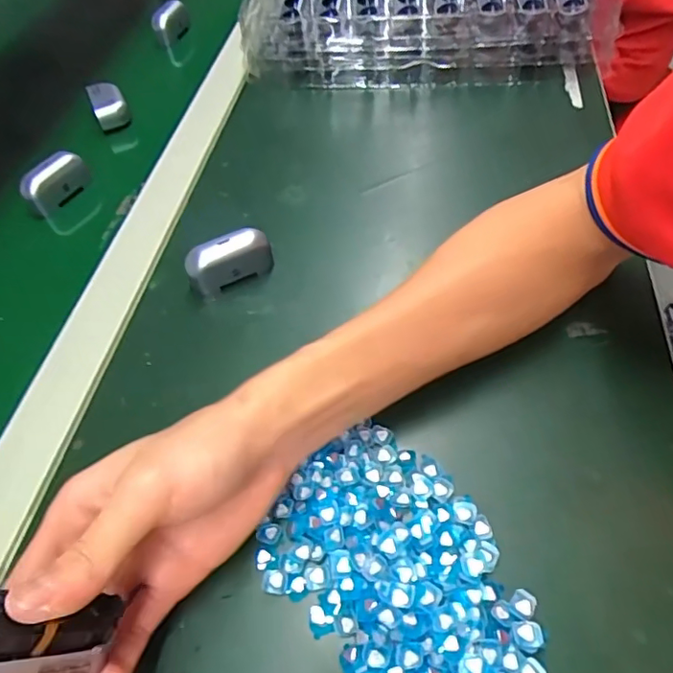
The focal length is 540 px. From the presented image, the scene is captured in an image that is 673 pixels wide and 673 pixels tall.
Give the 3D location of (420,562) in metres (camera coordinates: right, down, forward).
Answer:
(0.039, 0.106, 0.253)

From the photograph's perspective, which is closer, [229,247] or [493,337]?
[493,337]

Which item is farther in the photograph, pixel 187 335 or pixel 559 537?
pixel 187 335

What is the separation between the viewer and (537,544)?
10.44 inches

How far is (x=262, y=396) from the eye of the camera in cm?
25.3

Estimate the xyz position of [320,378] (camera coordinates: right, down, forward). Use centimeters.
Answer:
(-0.8, 2.0, 26.3)

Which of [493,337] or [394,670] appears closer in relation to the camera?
[394,670]

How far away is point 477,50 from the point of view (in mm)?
499

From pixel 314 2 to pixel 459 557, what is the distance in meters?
0.552

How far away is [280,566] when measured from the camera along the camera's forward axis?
264 mm

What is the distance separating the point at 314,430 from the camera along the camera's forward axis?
0.267 metres

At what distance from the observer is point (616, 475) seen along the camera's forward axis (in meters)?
0.281

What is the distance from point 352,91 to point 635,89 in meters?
0.565

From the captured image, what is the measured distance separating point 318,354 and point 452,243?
0.108 meters

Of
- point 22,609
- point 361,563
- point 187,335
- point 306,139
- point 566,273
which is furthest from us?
point 306,139

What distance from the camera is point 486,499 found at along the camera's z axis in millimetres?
278

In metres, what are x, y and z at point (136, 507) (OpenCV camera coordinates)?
(-0.076, 0.065, 0.204)

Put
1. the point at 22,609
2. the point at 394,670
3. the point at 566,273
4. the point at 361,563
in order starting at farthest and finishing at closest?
1. the point at 566,273
2. the point at 361,563
3. the point at 394,670
4. the point at 22,609

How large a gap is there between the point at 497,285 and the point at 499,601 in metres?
0.157

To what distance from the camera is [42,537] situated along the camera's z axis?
22.2 centimetres

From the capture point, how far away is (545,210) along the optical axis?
303 mm

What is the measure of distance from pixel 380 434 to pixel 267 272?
150 millimetres

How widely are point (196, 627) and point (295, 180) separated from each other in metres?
0.336
